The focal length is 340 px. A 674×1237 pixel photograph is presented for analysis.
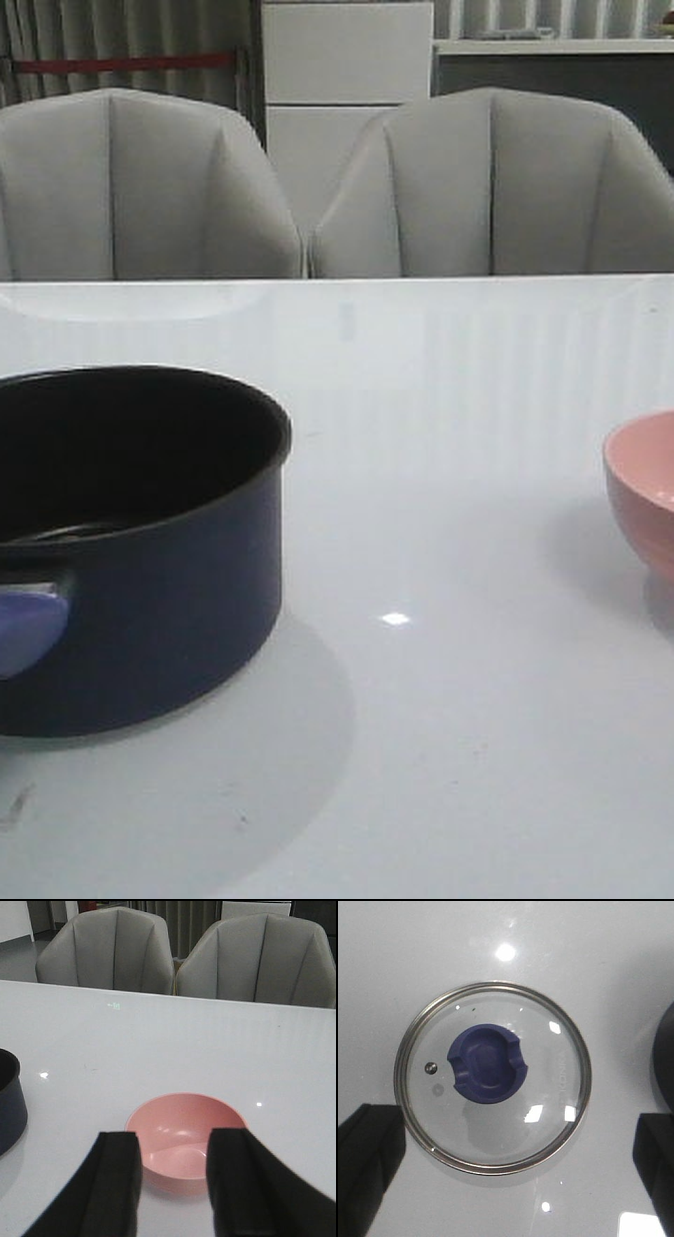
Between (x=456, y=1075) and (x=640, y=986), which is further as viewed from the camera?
(x=640, y=986)

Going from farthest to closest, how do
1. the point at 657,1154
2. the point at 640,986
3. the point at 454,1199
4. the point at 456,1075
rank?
the point at 640,986 > the point at 454,1199 > the point at 456,1075 > the point at 657,1154

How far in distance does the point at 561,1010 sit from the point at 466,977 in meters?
0.098

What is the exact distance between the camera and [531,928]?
334 millimetres

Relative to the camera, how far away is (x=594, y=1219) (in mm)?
285

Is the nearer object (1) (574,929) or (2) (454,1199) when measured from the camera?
(2) (454,1199)

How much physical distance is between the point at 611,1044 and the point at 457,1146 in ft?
0.539

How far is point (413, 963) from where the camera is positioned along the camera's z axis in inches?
13.03

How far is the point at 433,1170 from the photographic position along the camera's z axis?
0.972 feet

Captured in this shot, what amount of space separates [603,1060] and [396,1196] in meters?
0.210

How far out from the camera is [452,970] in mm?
328

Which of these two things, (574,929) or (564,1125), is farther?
(574,929)

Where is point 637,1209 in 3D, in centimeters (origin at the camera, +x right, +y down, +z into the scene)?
(10.8, 11.5, 28.4)

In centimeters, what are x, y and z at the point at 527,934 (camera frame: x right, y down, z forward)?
(2.2, -13.3, 33.3)

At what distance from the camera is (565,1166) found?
292 mm

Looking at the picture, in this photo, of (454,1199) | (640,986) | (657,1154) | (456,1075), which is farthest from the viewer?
(640,986)

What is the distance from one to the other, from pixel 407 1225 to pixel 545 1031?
0.199m

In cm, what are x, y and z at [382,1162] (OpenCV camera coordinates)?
(-3.1, 2.3, 8.9)

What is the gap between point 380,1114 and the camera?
0.327ft

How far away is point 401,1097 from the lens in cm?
30.2

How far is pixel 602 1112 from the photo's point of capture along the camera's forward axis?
0.299m

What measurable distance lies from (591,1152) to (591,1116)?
3.0 centimetres

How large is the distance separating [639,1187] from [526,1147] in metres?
0.098
